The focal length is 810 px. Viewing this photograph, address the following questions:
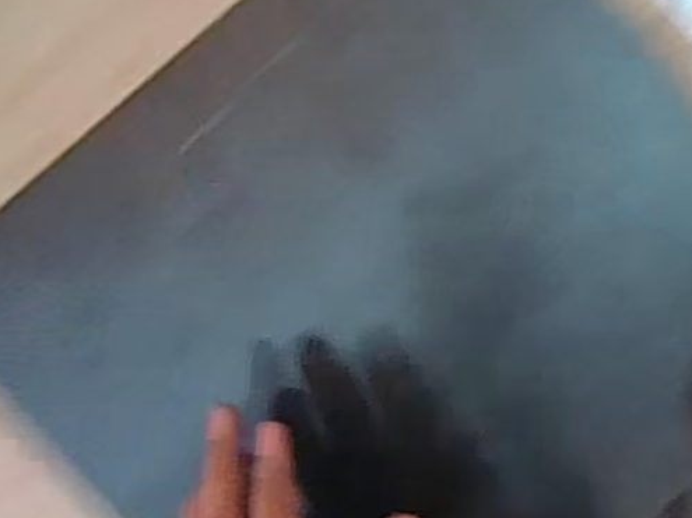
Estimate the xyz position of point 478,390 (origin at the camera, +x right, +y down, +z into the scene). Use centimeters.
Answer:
(7.1, 6.8, 42.9)

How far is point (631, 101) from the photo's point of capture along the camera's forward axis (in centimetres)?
40.3

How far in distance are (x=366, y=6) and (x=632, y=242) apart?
0.603 ft

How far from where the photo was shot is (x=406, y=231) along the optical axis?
1.334 feet

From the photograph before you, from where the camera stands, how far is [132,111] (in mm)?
439

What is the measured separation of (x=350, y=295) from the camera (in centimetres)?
42.6

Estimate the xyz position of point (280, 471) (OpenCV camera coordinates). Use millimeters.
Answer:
(-25, 90, 374)

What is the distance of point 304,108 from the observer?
0.40 metres

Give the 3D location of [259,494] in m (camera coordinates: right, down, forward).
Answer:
(-0.033, 0.098, 0.371)

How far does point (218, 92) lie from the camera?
422 millimetres

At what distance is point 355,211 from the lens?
413 millimetres

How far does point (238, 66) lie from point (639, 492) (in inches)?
11.86

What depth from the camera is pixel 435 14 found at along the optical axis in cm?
38.2

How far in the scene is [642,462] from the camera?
42.0cm
